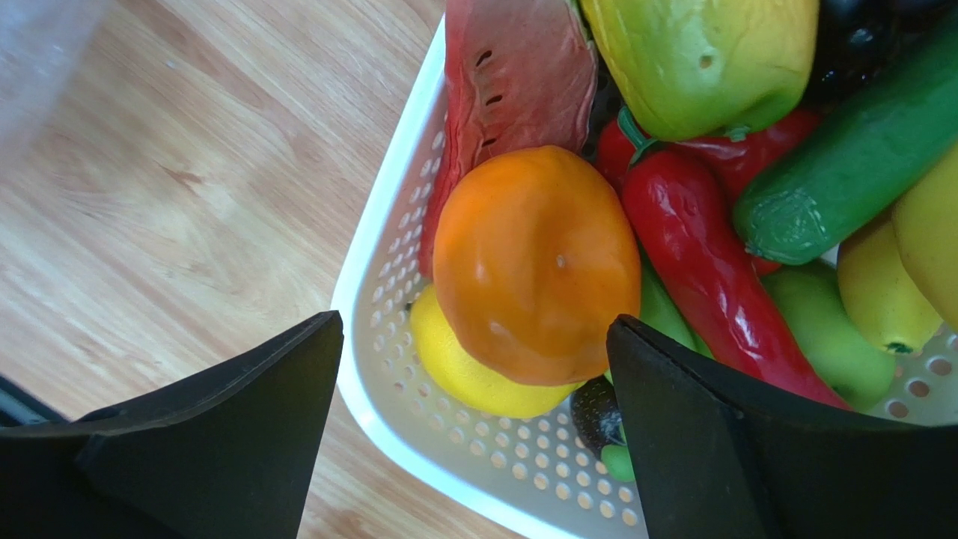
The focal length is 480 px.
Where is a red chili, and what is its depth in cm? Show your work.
Location: (697, 258)
Opposite edges: (685, 319), (758, 276)
Size in the image = sqrt((758 - 685)**2 + (319 - 276)**2) = 85 px
Physical size ~ 2.7 cm
Depth = focal length * physical size / size in the image = 480 * 2.7 / 85 = 15.2 cm
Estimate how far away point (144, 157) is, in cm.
26.8
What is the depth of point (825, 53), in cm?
16.3
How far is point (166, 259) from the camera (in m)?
0.29
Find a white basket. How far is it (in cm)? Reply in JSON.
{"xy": [382, 370], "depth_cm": 21.4}
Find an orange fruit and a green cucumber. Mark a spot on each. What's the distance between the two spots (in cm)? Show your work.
Orange fruit: at (538, 263), depth ~ 15.5 cm
Green cucumber: at (854, 157), depth ~ 13.5 cm
Gap in the image plane ~ 9.2 cm
Depth gap = 15.5 - 13.5 = 2.0 cm
Distance = sqrt(gap in the image plane**2 + depth gap**2) = sqrt(9.2**2 + 2.0**2) = 9.4 cm
